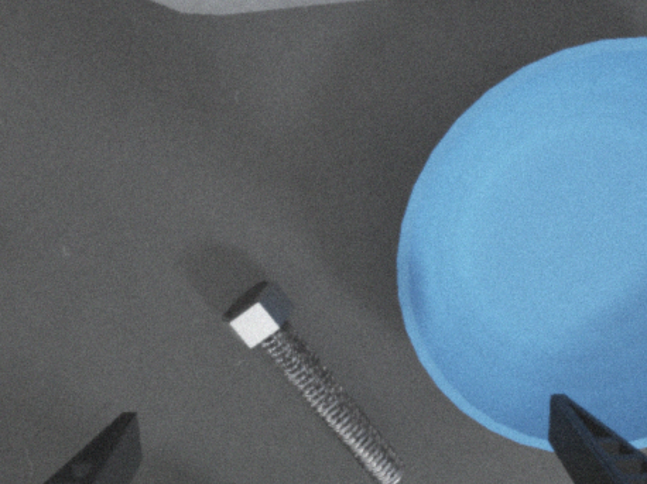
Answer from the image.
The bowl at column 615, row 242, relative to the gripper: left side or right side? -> right
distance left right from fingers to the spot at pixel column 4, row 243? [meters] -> left 0.108 meters
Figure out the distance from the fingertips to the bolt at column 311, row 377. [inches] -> approximately 1.4 inches
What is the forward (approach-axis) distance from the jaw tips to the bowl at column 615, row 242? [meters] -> approximately 0.045 meters
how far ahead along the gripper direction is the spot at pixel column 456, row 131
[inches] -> approximately 0.8 inches
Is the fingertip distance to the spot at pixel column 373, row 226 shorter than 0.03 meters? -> no
